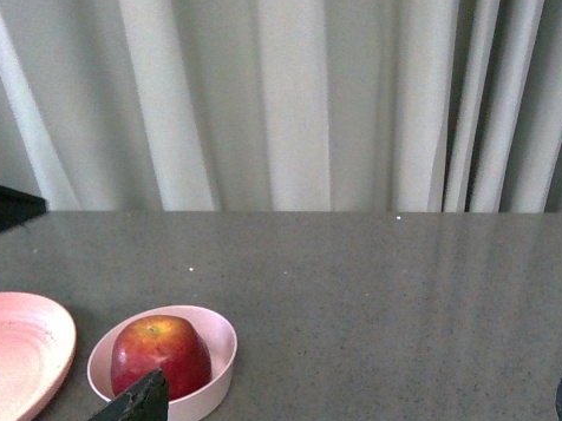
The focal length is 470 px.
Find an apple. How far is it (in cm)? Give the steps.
Position in the image: (162, 342)
Edge pixels: (112, 357), (209, 357)
Size in pixels = 209 − 112 = 97 px
Physical size ≈ 7.4 cm
Distance = focal length × physical size / size in pixels = 470 × 7.4 / 97 = 35.9 cm
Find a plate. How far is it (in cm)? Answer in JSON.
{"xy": [10, 340], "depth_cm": 45.8}
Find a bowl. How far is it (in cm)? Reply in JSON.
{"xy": [194, 407], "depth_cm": 36.5}
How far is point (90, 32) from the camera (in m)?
0.603
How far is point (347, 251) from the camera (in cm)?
61.4
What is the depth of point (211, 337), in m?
0.438
